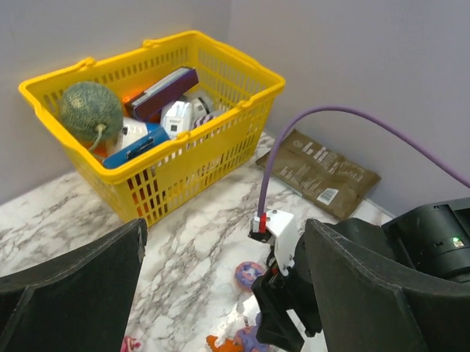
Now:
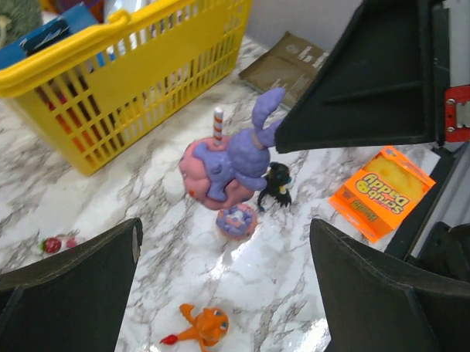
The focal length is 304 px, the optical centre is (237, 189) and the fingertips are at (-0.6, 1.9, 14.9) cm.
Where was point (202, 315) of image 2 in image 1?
[224, 344]
